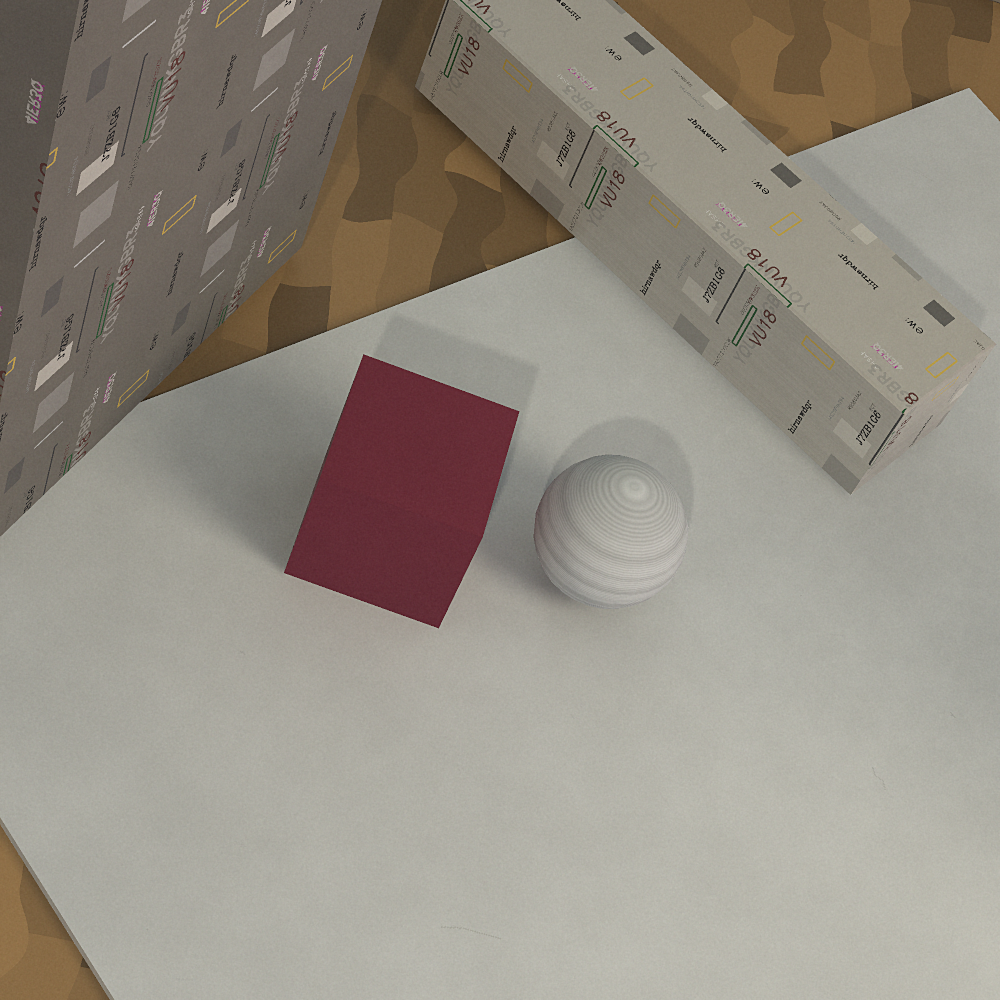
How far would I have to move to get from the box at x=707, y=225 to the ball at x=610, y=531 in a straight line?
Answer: ~120 millimetres
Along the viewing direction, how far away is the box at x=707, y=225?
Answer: ~740 millimetres
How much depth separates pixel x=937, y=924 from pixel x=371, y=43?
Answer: ~140 millimetres
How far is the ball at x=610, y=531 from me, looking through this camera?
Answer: ~668 millimetres
